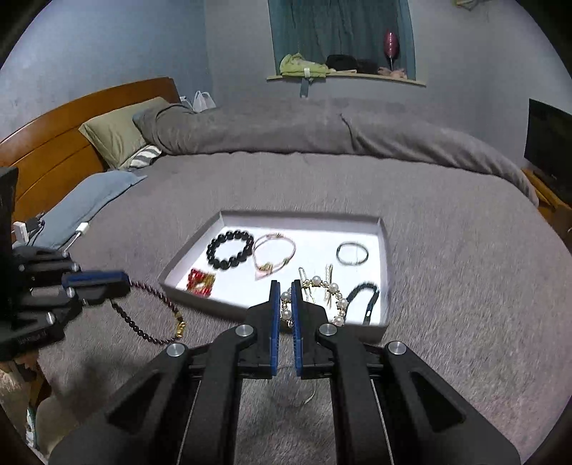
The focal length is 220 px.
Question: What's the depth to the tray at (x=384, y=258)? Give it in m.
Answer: 0.267 metres

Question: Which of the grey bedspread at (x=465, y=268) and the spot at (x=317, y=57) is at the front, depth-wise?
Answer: The grey bedspread at (x=465, y=268)

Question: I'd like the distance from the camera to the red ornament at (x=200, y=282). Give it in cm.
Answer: 29.8 centimetres

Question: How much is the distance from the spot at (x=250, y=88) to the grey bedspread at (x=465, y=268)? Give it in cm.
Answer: 242.7 centimetres

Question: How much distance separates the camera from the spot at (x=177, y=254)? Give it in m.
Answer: 0.309 metres

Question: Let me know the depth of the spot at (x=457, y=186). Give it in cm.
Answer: 44.2 centimetres

